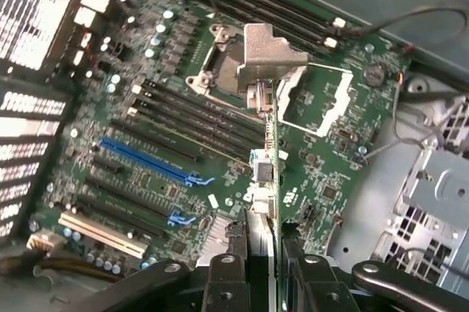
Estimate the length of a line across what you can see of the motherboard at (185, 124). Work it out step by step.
Physical span ≈ 28.6 cm
Edges: (82, 79), (349, 198)
Span in the image = √((349 − 82)² + (198 − 79)²) = 292 px
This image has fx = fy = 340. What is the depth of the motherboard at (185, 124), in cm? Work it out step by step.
Depth = focal length × physical span ÷ span in the image = 340 × 28.6 ÷ 292 = 33.3 cm
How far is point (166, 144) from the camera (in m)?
0.320
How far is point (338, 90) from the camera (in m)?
0.281
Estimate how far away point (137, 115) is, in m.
0.297
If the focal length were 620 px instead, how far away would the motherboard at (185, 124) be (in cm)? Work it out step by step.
Depth = focal length × physical span ÷ span in the image = 620 × 28.6 ÷ 292 = 60.7 cm
